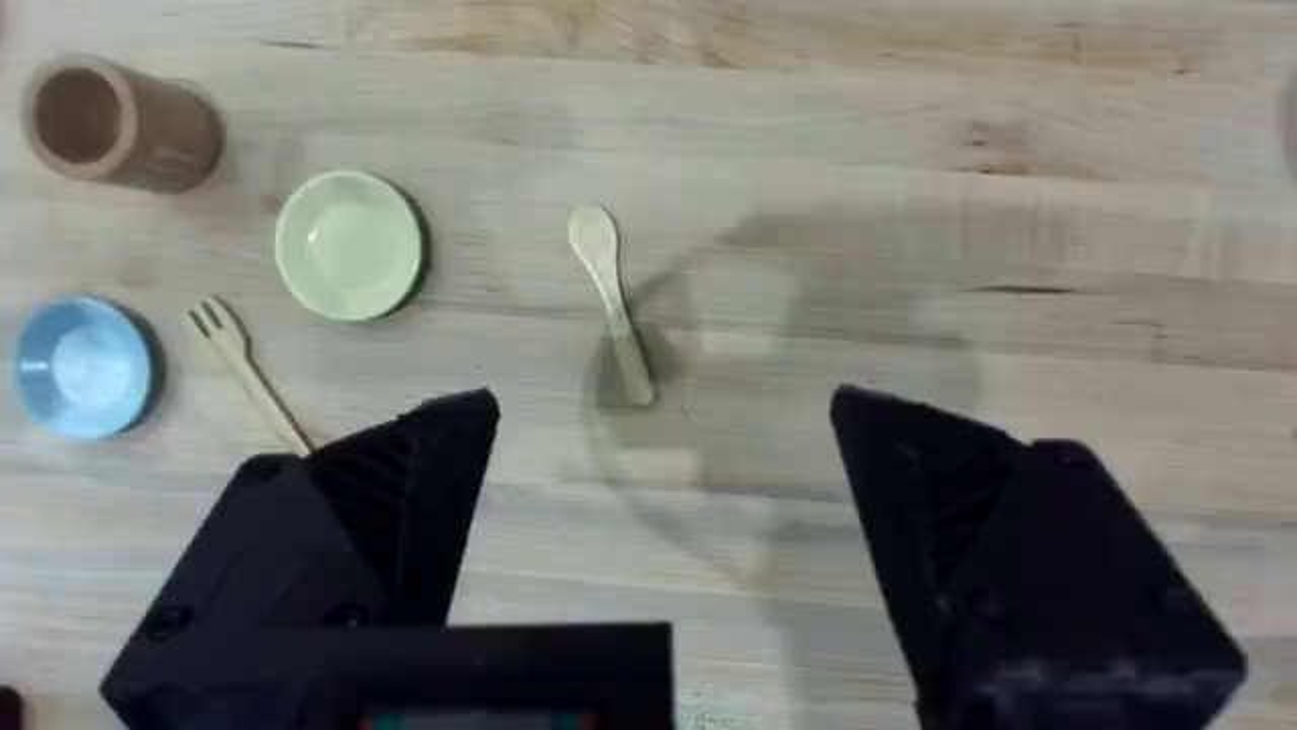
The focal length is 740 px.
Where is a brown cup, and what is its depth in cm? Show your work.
Position in the image: (124, 130)
Edge pixels: (113, 183), (131, 71)
Apparent size = √((131 − 113)² + (183 − 71)²) = 113 px
Physical size ≈ 5.4 cm
Depth = focal length × physical size / apparent size = 740 × 5.4 / 113 = 35.4 cm
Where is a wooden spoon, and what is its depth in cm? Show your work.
Position in the image: (592, 230)
Edge pixels: (586, 208), (633, 403)
Apparent size = √((633 − 586)² + (403 − 208)²) = 201 px
Physical size ≈ 10.7 cm
Depth = focal length × physical size / apparent size = 740 × 10.7 / 201 = 39.4 cm
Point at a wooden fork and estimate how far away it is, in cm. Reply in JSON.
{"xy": [213, 323], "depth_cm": 41.0}
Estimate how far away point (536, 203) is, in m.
0.397
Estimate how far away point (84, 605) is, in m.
0.434
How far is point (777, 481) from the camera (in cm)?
40.5
